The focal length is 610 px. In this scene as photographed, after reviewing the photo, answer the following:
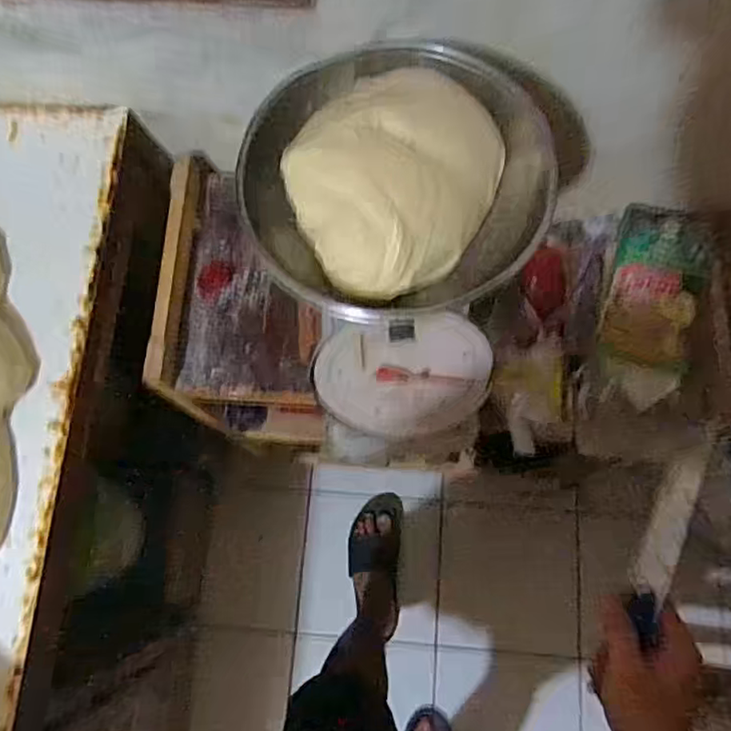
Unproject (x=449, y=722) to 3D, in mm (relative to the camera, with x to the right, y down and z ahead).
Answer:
(172, 729, 1242)

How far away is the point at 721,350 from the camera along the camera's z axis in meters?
0.786

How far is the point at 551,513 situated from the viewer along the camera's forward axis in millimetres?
1329

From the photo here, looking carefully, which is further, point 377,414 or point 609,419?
point 609,419

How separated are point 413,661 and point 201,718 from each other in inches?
17.57

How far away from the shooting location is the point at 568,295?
0.814 metres

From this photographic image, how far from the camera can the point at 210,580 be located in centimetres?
127.8

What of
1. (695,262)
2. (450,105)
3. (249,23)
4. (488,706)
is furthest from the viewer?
(488,706)

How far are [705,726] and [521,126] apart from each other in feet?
2.711

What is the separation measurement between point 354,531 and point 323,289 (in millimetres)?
946

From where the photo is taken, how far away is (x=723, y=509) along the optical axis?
1037mm

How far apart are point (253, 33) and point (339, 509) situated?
1007mm

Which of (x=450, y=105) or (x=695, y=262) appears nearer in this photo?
(x=450, y=105)

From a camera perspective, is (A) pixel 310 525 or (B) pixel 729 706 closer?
(B) pixel 729 706

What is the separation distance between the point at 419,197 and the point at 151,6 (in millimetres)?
370

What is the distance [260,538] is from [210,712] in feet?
1.148

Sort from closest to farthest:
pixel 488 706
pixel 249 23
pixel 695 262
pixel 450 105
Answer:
pixel 450 105
pixel 249 23
pixel 695 262
pixel 488 706

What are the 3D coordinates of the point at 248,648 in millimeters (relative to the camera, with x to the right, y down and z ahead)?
(-247, 596, 1282)

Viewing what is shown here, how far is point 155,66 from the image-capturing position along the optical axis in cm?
68.0

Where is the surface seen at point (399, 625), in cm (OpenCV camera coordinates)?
(7.2, 55.3, 129.1)

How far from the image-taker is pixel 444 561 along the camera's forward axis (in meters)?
1.340

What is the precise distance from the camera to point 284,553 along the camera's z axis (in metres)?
1.348

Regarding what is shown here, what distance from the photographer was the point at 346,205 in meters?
0.454
